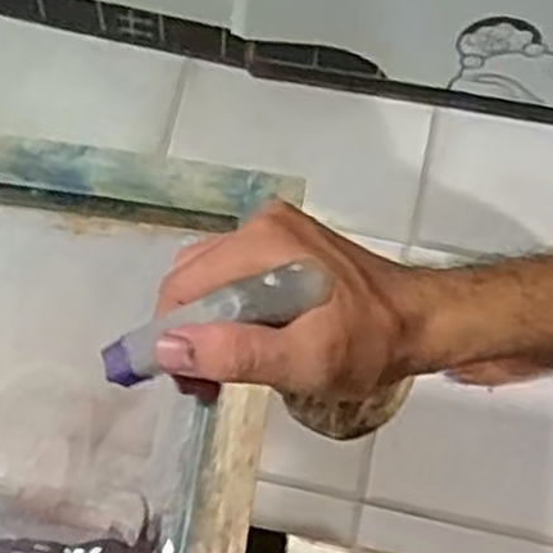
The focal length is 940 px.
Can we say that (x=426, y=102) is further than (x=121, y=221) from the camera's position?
Yes

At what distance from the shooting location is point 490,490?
1.341 m

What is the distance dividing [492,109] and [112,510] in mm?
1118

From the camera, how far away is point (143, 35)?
4.980 ft

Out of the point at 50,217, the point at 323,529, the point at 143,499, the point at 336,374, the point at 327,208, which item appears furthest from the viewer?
the point at 327,208

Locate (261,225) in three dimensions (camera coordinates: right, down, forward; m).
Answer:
(-0.007, -0.021, 0.387)

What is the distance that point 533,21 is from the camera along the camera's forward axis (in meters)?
1.347

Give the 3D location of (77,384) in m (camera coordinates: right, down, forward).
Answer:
(-0.131, 0.071, 0.610)

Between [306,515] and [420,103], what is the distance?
671 mm

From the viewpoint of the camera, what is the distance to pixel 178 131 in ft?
4.655

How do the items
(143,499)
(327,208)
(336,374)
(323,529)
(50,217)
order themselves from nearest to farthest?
1. (336,374)
2. (143,499)
3. (50,217)
4. (323,529)
5. (327,208)

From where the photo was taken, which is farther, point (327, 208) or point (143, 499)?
point (327, 208)

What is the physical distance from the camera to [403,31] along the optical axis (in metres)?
1.403

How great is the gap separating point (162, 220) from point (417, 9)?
0.849 metres

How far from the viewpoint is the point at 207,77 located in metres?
1.481

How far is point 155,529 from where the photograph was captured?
1.861ft

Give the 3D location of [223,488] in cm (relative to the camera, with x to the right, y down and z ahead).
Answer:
(-3.1, 12.6, 55.6)

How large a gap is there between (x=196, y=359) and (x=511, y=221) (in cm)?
119.7

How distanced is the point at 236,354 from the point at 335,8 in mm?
1112

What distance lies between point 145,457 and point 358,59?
1.004 m

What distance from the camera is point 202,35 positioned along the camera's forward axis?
4.863 ft

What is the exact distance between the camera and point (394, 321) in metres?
0.379

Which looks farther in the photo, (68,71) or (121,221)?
(68,71)
